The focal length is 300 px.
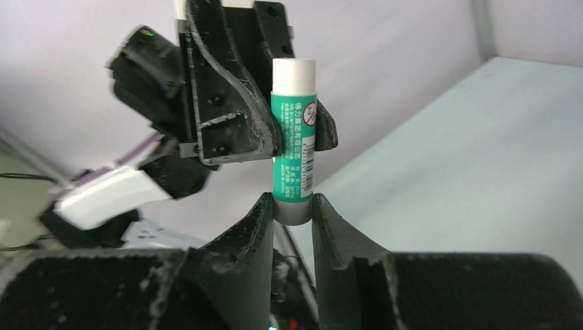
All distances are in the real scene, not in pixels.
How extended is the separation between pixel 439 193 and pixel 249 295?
57.2cm

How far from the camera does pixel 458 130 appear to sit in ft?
2.151

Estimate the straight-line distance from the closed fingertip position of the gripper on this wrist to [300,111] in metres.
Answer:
0.051

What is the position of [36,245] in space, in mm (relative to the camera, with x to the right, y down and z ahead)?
(-531, 164, 602)

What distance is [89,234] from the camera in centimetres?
39.9

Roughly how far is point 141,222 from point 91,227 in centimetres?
7.8

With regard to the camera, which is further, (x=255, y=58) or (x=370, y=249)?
(x=255, y=58)

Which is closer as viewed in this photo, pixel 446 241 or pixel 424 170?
pixel 446 241

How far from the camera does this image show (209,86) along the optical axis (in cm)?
17.2

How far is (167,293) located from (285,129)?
9.1cm

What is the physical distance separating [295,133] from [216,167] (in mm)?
208

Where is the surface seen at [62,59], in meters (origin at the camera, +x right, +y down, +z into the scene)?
(-0.413, -0.191, 0.522)

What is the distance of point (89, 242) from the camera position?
401mm

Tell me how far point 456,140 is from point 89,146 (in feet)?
2.547

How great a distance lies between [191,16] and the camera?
16.6 centimetres

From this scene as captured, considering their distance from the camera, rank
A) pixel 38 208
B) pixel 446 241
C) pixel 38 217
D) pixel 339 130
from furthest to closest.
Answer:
pixel 339 130
pixel 38 208
pixel 446 241
pixel 38 217

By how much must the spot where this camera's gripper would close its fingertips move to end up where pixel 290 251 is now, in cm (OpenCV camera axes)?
(-0.7, 17.4, 50.9)

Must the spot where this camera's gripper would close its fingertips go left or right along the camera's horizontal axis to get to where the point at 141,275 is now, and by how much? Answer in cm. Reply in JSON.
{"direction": "left", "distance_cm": 1.7}

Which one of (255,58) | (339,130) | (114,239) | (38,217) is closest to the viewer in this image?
(255,58)

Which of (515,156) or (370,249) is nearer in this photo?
(370,249)

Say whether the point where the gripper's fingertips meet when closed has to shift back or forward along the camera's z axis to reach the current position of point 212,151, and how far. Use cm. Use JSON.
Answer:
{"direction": "forward", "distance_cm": 2.1}

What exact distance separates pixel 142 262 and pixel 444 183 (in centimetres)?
62.2

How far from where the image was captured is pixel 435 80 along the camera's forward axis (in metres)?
0.807

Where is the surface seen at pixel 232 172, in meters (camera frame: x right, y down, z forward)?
(-0.154, 0.017, 0.747)

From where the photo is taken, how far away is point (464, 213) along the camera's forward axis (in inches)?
20.00

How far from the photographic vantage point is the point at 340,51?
69.5 centimetres

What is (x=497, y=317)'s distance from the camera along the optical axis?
30 millimetres
